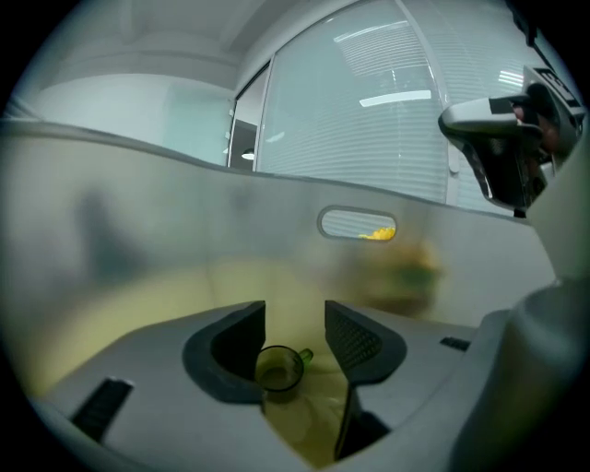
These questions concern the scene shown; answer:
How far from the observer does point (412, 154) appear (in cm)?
31.2

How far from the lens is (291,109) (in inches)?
24.52

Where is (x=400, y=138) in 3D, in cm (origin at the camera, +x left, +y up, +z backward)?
(-32.3, 30.2, -32.6)

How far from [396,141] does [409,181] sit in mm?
137

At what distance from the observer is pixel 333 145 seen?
0.498m

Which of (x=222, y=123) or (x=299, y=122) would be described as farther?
(x=222, y=123)

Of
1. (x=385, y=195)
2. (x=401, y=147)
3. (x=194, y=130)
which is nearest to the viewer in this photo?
(x=385, y=195)

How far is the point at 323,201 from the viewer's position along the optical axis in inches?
4.88

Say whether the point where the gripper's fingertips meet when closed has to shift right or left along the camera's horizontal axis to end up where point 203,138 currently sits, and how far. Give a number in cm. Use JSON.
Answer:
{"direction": "left", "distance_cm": 103.2}

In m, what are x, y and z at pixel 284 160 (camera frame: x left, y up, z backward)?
(0.074, 0.405, -0.709)

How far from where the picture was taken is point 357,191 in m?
0.120

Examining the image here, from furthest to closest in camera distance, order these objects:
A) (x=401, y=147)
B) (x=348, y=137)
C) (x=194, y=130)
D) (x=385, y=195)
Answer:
(x=194, y=130) > (x=348, y=137) > (x=401, y=147) > (x=385, y=195)

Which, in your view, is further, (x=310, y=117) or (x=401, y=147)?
(x=310, y=117)

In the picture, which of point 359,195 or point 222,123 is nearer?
point 359,195

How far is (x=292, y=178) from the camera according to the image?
0.120m

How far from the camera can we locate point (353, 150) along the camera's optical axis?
445mm

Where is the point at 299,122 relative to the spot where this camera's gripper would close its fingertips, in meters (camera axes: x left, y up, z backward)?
(0.001, 0.634, -0.492)

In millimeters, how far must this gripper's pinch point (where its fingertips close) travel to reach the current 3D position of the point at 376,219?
416

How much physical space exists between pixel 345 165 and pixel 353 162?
0.112 feet

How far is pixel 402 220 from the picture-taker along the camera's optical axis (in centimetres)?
12.6

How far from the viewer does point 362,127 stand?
0.403m

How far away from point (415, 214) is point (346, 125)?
51.7cm

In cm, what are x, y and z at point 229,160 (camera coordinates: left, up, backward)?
(80.6, 86.5, -142.2)

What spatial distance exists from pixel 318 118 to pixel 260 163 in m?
0.499

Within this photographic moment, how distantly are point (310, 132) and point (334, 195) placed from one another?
629 millimetres

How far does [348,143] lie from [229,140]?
153.7cm
